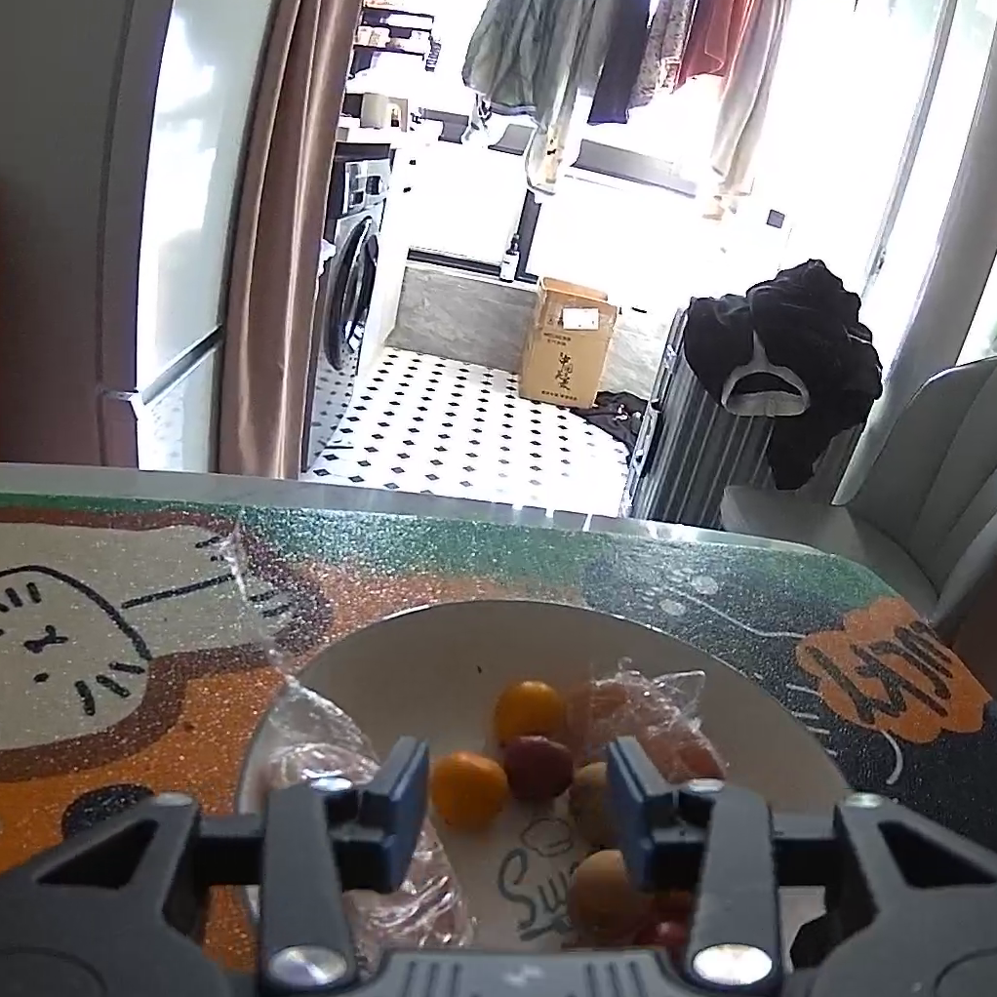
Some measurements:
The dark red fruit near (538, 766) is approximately 2.3 cm in width.
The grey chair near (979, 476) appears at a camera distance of 111.1 cm.
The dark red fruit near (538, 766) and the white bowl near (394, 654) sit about 6.4 cm from each other.
